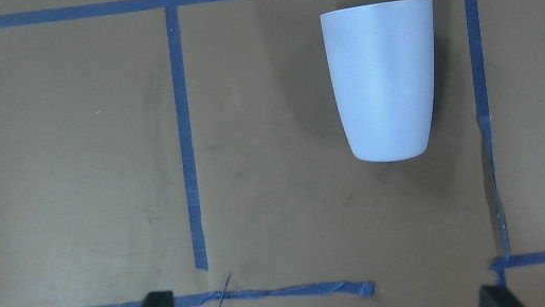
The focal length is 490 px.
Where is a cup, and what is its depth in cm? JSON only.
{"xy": [380, 78], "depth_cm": 32.3}
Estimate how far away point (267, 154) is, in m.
0.390
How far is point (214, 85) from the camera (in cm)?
38.7
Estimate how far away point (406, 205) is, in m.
0.394
